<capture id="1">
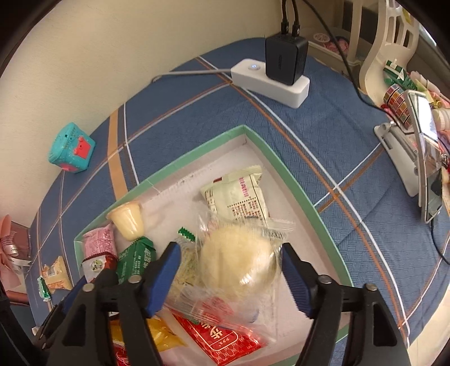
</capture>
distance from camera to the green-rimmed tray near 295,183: 5.5 inches
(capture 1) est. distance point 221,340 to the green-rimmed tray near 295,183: 6.3 inches
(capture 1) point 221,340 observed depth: 4.8 inches
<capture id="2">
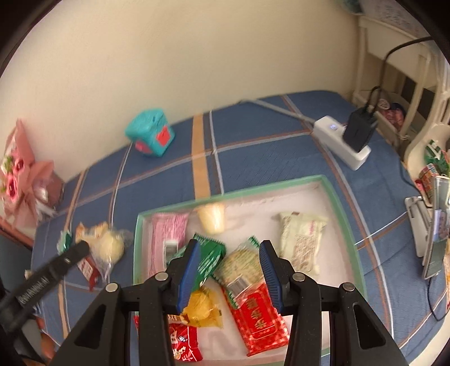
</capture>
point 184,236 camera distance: 9.2 inches
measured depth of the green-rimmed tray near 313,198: 9.1 inches
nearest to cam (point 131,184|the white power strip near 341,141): the white power strip near 341,141
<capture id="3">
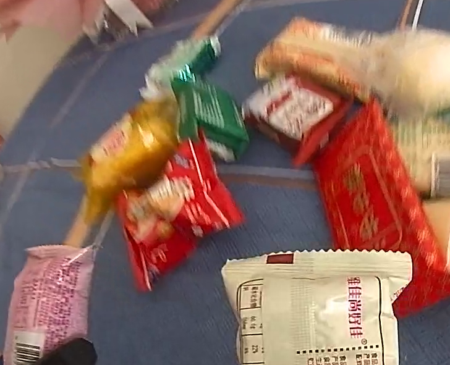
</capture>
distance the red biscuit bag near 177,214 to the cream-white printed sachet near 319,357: 5.0 inches
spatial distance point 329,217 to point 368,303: 3.5 inches
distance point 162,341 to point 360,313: 5.6 inches
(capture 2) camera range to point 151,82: 11.9 inches
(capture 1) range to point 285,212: 6.3 inches
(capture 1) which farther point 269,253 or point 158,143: point 158,143
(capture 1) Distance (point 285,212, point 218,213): 2.5 inches
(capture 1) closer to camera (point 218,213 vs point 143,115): point 218,213
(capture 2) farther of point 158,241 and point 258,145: point 258,145
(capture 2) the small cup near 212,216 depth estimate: 8.7 inches
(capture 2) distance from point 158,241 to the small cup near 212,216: 3.1 inches
